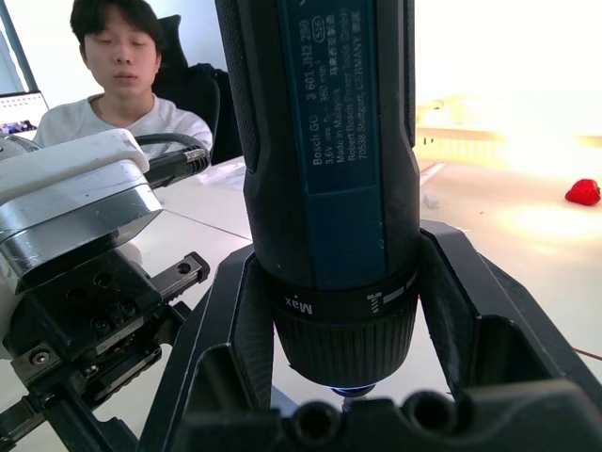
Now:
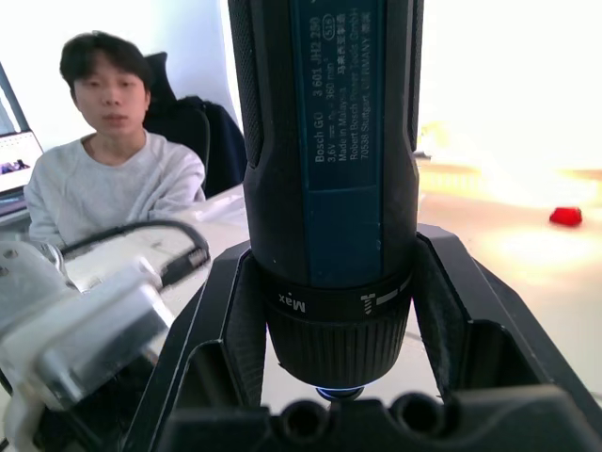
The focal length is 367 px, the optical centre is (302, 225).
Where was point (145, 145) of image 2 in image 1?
[153, 109]
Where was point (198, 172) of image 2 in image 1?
[206, 140]
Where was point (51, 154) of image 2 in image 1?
[57, 111]
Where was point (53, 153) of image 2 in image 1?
[59, 111]
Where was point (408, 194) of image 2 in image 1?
on the gripper
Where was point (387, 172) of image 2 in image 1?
on the gripper
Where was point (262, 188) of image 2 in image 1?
on the gripper
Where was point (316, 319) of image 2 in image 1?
on the gripper
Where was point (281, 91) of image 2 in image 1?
on the gripper
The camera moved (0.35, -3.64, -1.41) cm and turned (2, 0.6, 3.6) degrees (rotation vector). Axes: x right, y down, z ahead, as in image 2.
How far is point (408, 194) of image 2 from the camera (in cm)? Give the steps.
Match in image 1: it moves with the camera, so can't triangulate
Estimated depth ≈ 7.3 cm
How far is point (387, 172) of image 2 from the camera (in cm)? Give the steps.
Match in image 1: it moves with the camera, so can't triangulate
Estimated depth ≈ 6.8 cm
